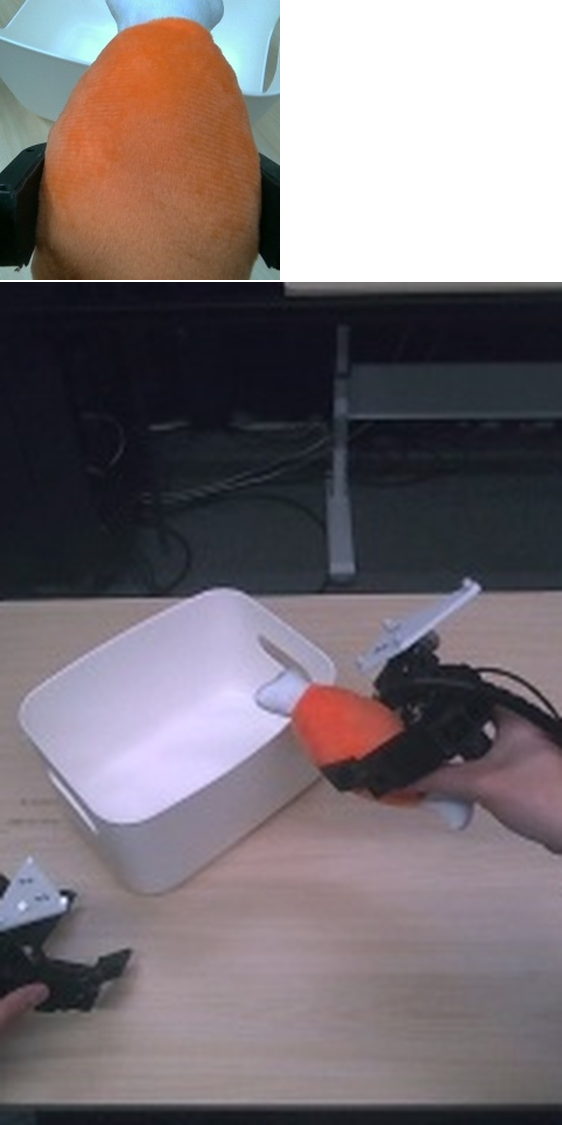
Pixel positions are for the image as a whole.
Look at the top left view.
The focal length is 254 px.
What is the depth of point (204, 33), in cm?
7.3
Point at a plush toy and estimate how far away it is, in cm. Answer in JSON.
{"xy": [152, 163], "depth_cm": 5.8}
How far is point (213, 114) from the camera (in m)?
0.062
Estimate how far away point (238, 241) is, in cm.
6.0
